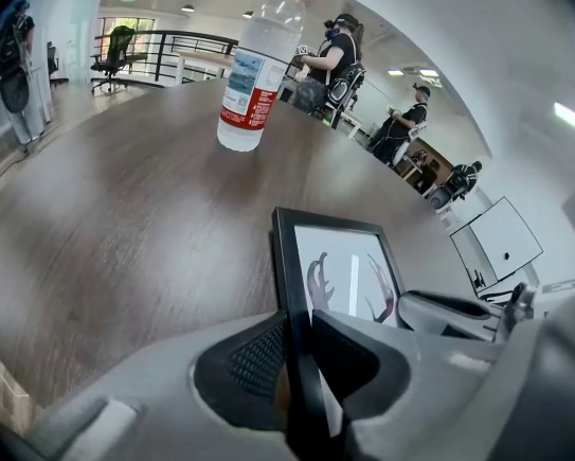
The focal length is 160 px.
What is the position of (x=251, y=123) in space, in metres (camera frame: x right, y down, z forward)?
(-0.047, -0.134, 0.178)

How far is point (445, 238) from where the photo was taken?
46.1 cm

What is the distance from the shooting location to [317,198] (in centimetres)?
21.8

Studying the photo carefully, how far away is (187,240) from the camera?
0.386 feet

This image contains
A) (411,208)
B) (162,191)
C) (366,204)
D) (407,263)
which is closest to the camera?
(162,191)

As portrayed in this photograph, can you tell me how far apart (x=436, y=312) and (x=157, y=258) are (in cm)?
23.3

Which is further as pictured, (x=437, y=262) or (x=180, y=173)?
(x=437, y=262)

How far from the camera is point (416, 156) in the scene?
9.993ft

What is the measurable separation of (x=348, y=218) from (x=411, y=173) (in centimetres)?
426.0

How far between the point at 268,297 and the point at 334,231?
0.088m

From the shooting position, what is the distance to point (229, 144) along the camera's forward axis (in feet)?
0.655

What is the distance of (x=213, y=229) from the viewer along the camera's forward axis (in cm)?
13.2

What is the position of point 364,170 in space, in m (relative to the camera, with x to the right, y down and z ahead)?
(0.210, -0.168, 0.396)

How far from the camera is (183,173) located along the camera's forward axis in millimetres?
151

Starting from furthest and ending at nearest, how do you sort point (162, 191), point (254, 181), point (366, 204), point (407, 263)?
point (366, 204)
point (407, 263)
point (254, 181)
point (162, 191)

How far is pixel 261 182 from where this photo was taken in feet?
0.625

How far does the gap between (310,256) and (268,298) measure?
4.9 cm

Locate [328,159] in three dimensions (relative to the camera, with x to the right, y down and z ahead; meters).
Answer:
(0.088, -0.155, 0.324)

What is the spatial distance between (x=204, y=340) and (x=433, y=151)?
15.137ft

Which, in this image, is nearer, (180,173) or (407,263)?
(180,173)

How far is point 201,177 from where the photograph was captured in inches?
6.23

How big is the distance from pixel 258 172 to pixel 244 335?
0.182 meters

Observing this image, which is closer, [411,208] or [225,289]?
[225,289]
